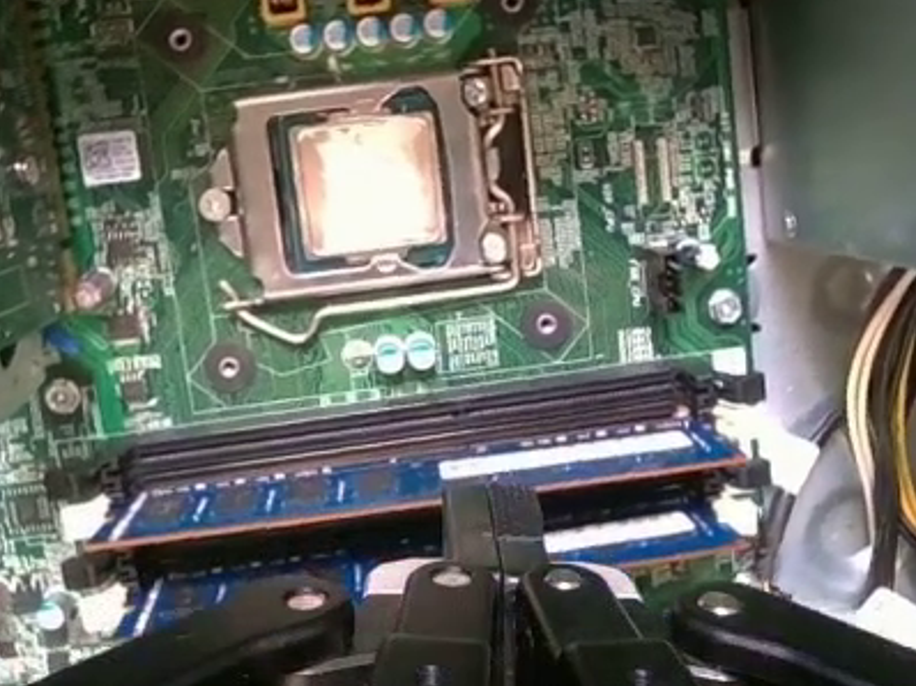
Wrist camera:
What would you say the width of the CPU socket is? 5.1 cm
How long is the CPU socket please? 7.3 cm
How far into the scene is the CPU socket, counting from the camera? 20.5 cm
